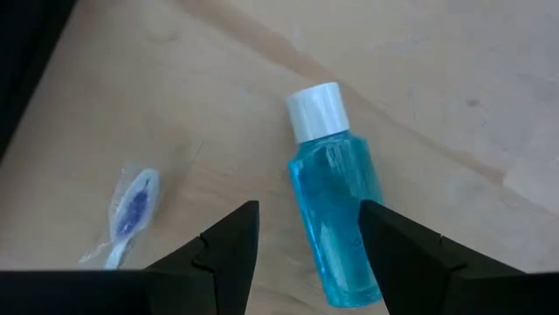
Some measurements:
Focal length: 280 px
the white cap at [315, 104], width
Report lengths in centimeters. 2.3
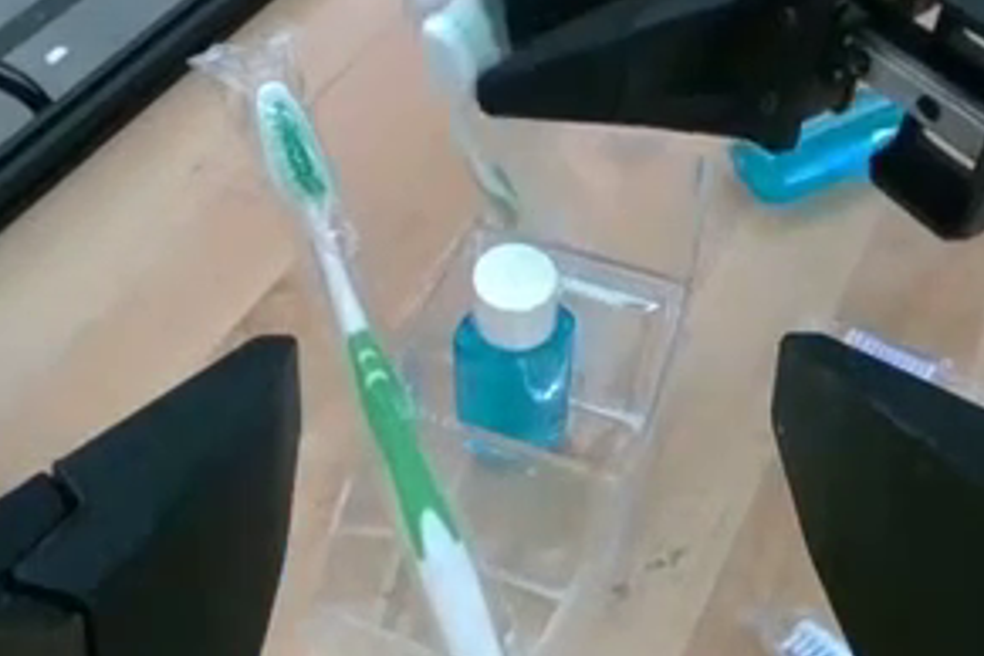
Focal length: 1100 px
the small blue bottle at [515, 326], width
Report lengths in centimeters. 3.5
